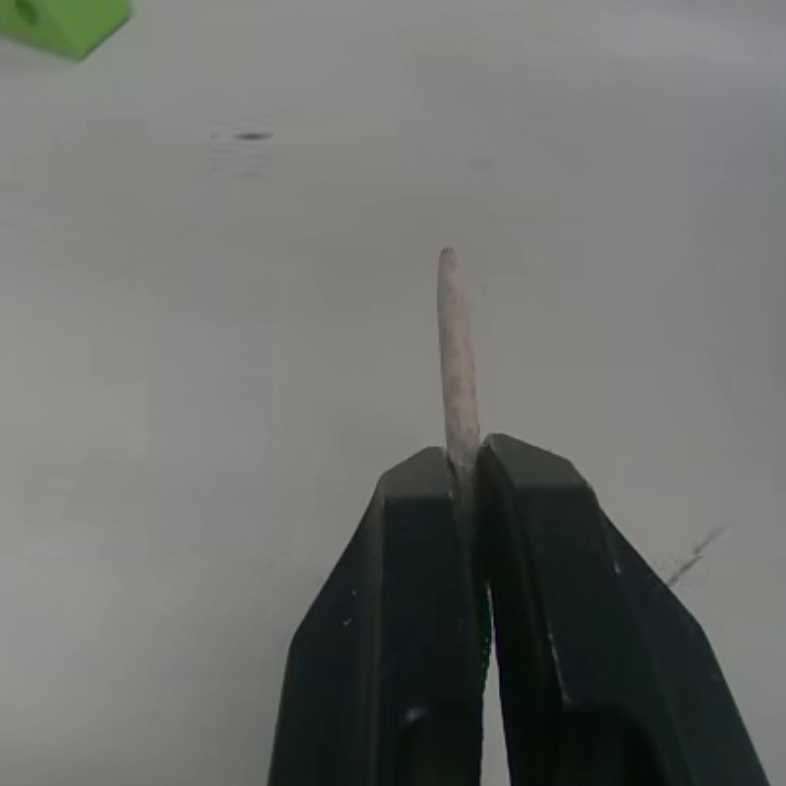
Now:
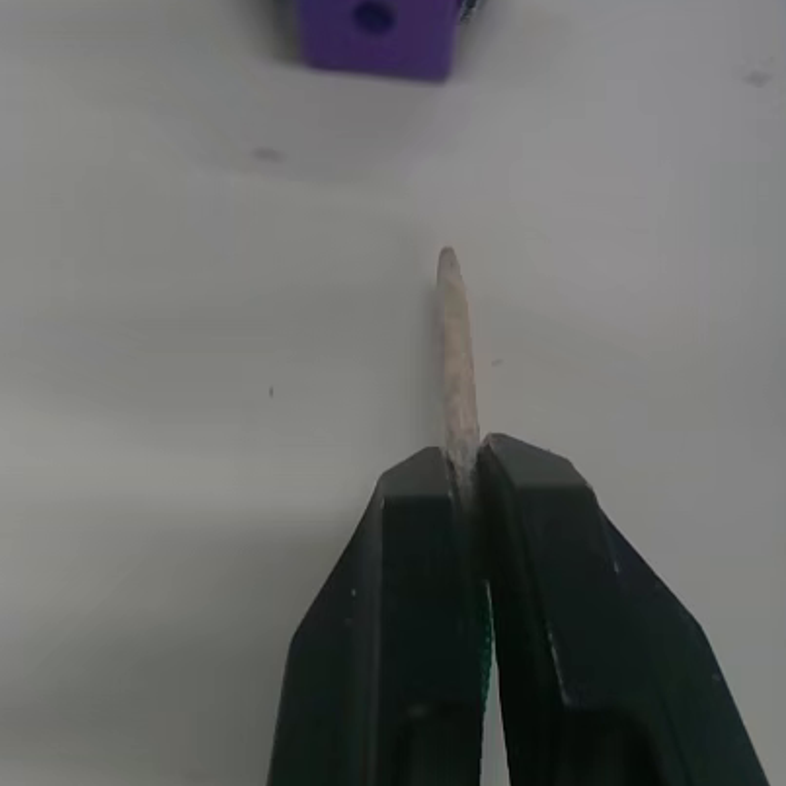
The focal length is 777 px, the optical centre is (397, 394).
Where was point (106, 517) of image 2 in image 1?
[358, 362]
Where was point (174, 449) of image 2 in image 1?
[406, 333]
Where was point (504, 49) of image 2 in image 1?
[634, 158]
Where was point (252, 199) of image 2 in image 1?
[465, 209]
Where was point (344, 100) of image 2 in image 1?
[527, 167]
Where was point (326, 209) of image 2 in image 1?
[513, 222]
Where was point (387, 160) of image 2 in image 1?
[554, 204]
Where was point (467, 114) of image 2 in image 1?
[608, 188]
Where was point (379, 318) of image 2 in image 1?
[547, 286]
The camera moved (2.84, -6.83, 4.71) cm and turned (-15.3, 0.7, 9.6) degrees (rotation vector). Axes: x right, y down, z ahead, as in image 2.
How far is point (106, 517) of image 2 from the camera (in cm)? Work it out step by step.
Same point in image 1: (358, 362)
Lens distortion: small
Without the rotation = (358, 362) rotated by (15.3, -0.7, -9.6) degrees = (323, 156)
Disparity in y = 156 - 517 = -361 px
Pixels from centre = 156 - 394 = -238 px
Depth = (focal length * move down - pixels from centre * move ahead) / disparity = (777 * (-6.83) - (-238) * 4.71) / (-361) = (-5306.91 - (-1120.98)) / (-361) = -4185.93 / (-361) = 11.6 cm
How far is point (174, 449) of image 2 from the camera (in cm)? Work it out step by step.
Same point in image 1: (406, 333)
Lens distortion: small
Without the rotation = (406, 333) rotated by (15.3, -0.7, -9.6) degrees = (368, 116)
Disparity in y = 116 - 449 = -333 px
Pixels from centre = 116 - 394 = -278 px
Depth = (focal length * move down - pixels from centre * move ahead) / disparity = (777 * (-6.83) - (-278) * 4.71) / (-333) = (-5306.91 - (-1309.38)) / (-333) = -3997.53 / (-333) = 12.0 cm
